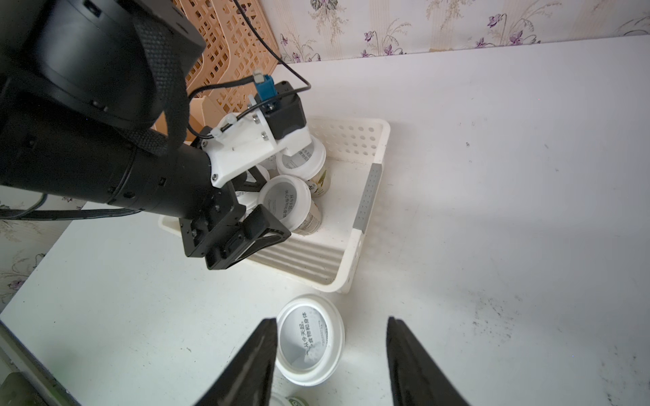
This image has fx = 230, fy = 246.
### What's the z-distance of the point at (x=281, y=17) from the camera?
about 527 mm

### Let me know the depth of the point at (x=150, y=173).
about 154 mm

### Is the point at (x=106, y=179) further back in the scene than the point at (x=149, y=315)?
nope

